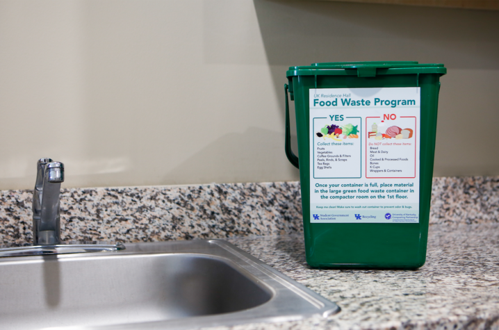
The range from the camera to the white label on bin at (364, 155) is 32.9 in.
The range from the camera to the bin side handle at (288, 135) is 36.7 in.
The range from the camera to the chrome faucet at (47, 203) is 37.6 in.
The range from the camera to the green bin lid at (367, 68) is 32.4 in.
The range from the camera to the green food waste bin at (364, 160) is 32.9 in.
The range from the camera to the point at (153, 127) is 43.5 in.
